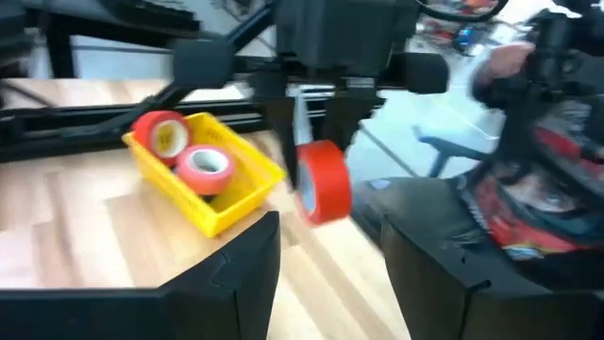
| Euclidean the surface at (38, 182)–the yellow tray near (247, 180) (millimetres) | 216 |
| Euclidean the surface at (421, 184)–the surface at (260, 195) (millimetres) | 563 |
| Euclidean the surface at (459, 314)–the surface at (223, 163) (millimetres) | 308 |
| Euclidean the surface at (340, 165)–the surface at (58, 118) (millimetres) | 334 |
| estimated depth of the yellow tray near (247, 180) (millimetres) | 372 |
| which nearer the surface at (459, 314) or the surface at (38, 182) | surface at (459, 314) |
| the surface at (58, 118) depth value (millimetres) | 342 |
| viewer distance to the surface at (340, 165) (millimetres) | 214 |
